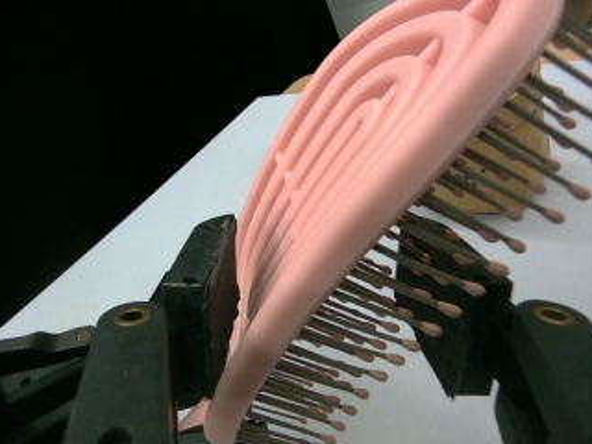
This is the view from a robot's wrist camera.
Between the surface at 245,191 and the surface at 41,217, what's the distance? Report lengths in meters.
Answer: 0.927 metres.
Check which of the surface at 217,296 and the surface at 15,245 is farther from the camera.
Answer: The surface at 15,245.
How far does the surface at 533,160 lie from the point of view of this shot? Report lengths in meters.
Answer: 0.078 metres.
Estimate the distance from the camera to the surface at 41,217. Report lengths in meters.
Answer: 1.091 metres.
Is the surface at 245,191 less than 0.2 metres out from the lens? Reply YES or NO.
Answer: NO.
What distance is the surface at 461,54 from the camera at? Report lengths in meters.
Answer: 0.061 metres.
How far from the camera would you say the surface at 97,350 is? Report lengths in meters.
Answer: 0.060 metres.
